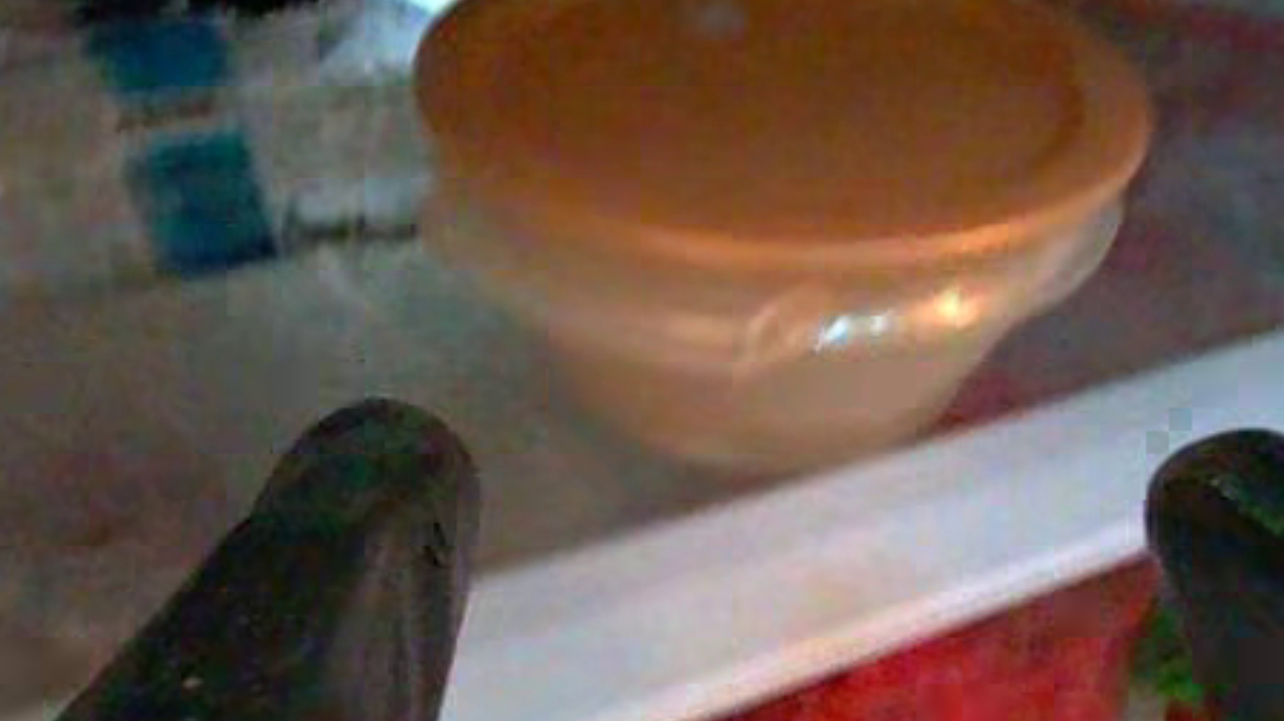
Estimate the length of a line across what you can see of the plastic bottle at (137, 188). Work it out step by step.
Actual size ≈ 5.2 cm
Edges: (118, 27), (148, 278)
Size in pixels = √((148 - 118)² + (278 - 27)²) = 253 px
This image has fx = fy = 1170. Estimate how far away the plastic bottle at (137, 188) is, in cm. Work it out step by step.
Depth = focal length · actual size / size in pixels = 1170 · 5.2 / 253 = 24.0 cm
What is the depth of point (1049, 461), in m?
0.20
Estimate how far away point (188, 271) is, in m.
0.25
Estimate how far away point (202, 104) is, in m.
0.23
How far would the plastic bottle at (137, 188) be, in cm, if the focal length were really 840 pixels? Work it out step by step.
Depth = focal length · actual size / size in pixels = 840 · 5.2 / 253 = 17.3 cm
